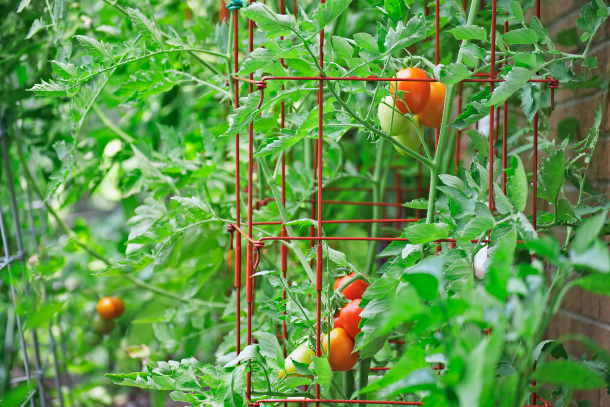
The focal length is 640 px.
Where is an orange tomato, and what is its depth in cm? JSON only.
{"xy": [434, 106], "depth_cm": 82.3}
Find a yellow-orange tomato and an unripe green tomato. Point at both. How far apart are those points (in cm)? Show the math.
Yellow-orange tomato: pixel (412, 91), depth ≈ 78.5 cm
Unripe green tomato: pixel (410, 137), depth ≈ 84.3 cm
Gap across the image ≈ 5.1 cm
Depth gap = 84.3 - 78.5 = 5.8 cm
Straight-line distance = √(gap across the image² + depth gap²) = √(5.1² + 5.8²) = 7.7 cm
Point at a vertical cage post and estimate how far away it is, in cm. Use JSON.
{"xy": [238, 192], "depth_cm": 81.1}
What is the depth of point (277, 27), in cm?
66.8
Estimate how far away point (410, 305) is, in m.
0.528
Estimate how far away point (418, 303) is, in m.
0.531
